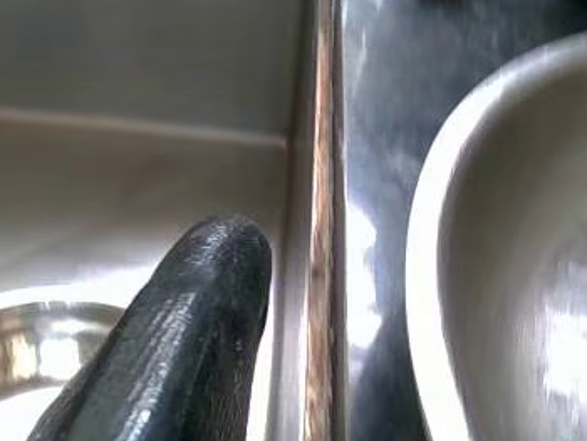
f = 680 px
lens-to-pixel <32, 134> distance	50.8 centimetres
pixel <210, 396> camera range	6.7 centimetres
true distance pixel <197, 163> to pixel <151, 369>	44.6 centimetres
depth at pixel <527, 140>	13.7 centimetres
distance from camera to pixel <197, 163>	50.3 centimetres
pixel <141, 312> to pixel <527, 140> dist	9.5 centimetres
